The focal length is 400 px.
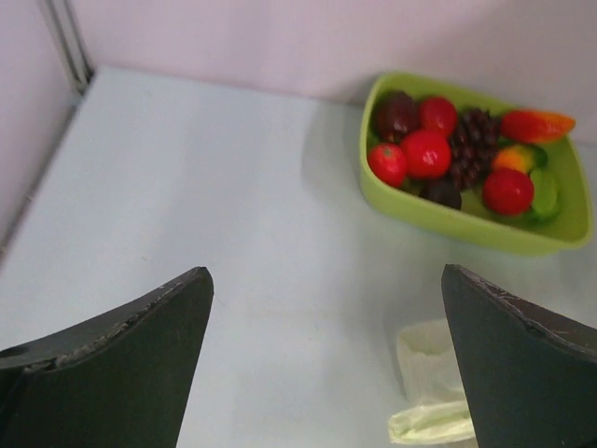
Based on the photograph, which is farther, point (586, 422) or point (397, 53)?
point (397, 53)

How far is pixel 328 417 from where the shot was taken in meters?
0.43

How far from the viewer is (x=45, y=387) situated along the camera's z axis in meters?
0.07

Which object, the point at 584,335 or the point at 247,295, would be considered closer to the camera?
the point at 584,335

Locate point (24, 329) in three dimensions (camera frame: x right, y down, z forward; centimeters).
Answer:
(-28.4, 10.9, 43.8)

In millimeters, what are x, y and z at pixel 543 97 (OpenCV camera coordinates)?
(440, -227, 683)

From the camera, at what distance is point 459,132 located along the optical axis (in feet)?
2.11

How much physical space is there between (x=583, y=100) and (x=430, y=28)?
336 millimetres

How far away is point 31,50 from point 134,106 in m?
0.14

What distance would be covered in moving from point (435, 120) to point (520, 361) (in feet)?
2.01

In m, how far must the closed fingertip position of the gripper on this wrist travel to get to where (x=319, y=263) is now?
0.38

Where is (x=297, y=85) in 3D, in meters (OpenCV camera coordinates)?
(-0.001, -0.237, 0.689)

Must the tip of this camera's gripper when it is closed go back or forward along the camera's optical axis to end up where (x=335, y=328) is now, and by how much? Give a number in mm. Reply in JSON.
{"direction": "forward", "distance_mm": 335}

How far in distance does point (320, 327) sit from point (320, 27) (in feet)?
1.44

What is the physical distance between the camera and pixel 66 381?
71 mm

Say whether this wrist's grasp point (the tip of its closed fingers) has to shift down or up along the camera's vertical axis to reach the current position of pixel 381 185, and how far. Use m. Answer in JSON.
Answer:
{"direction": "up", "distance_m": 0.070}

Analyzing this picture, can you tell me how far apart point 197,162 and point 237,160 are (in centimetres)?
5.7

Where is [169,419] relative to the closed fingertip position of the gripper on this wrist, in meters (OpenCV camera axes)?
(-0.046, 0.035, -0.035)

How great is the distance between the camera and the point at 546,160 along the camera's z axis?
651 mm

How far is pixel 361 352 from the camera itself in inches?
18.57

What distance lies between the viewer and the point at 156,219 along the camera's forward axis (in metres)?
0.53

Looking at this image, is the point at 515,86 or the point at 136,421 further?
the point at 515,86

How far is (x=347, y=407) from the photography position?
0.44 meters

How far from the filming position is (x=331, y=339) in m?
0.48

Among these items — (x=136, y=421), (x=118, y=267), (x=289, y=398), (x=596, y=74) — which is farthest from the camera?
(x=596, y=74)

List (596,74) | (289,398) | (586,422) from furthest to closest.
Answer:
1. (596,74)
2. (289,398)
3. (586,422)

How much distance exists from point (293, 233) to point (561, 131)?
46.5cm
